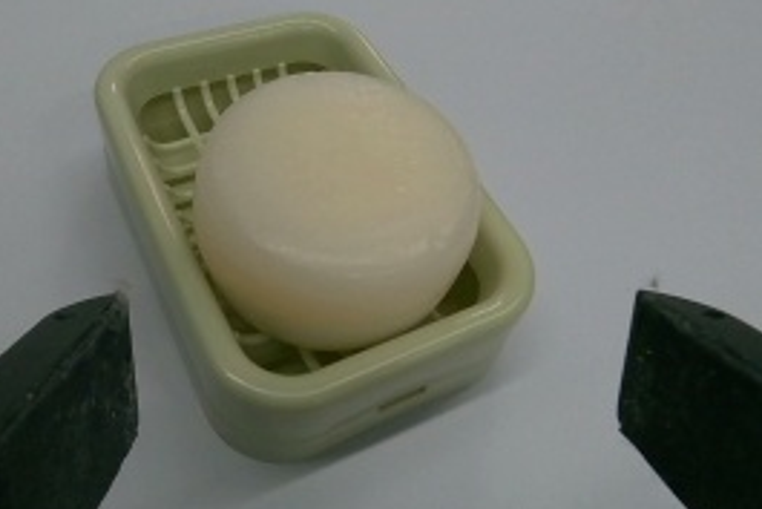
Range to the round cream soap?
roughly 13.6 cm
Not the length, the width: how wide is the round cream soap?
roughly 6.5 cm
How long would a straight line from the soap dish @ (280, 421) to the round cream soap @ (337, 205) be?
roughly 4.9 cm
What's the range from the camera to the soap dish?
roughly 13.7 cm
